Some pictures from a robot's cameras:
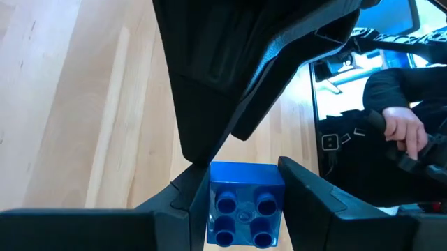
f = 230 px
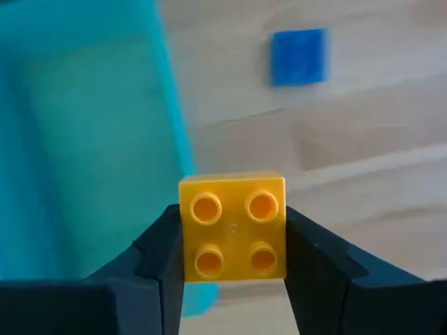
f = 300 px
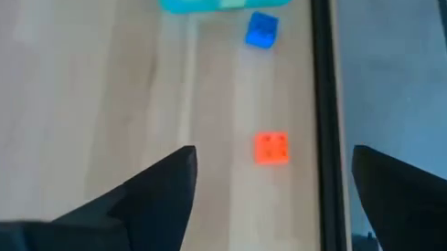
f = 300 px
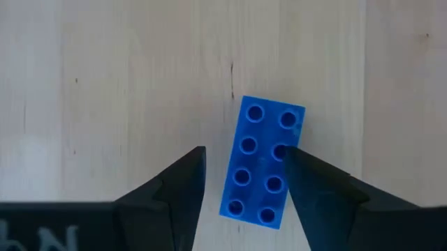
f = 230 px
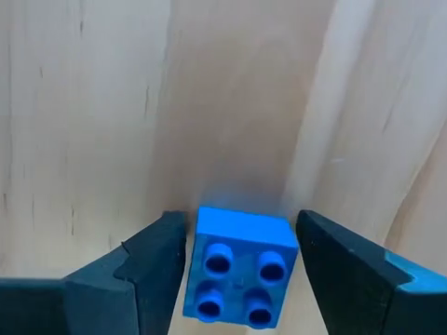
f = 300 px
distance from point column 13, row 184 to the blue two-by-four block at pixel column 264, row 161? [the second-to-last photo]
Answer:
~16.4 centimetres
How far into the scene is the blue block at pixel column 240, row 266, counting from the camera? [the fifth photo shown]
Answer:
8.4 centimetres or so.
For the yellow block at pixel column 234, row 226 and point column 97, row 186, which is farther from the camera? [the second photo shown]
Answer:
Probably point column 97, row 186.
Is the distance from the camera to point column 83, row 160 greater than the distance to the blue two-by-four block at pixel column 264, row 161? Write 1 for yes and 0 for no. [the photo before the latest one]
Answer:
1
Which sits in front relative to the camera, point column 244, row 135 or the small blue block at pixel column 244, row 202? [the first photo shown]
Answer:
That's the small blue block at pixel column 244, row 202.
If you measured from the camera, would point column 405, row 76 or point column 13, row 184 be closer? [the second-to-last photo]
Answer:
Point column 405, row 76 sits closer.
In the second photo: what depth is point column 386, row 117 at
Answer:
Estimated at 21.5 centimetres.
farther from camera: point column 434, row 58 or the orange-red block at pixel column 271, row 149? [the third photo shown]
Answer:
Point column 434, row 58 sits farther back.
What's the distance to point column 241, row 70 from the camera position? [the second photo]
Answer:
It's 21.2 centimetres away.
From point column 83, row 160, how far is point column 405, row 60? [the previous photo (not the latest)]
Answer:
19.8 centimetres
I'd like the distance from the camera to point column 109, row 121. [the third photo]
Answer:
31.1 centimetres from the camera.
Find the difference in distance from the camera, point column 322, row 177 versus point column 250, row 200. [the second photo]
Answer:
My estimate is 13.7 centimetres.
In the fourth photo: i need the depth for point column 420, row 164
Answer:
Its depth is about 12.2 centimetres.
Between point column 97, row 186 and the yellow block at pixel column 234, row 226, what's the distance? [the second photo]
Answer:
The distance is about 16.9 centimetres.
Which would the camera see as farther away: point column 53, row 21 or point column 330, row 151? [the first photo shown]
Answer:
Point column 330, row 151 is further.
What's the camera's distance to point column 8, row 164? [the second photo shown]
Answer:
It's about 20.5 centimetres away.
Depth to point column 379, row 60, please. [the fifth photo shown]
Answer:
Estimated at 9.0 centimetres.
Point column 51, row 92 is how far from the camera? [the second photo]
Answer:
Its depth is about 21.4 centimetres.
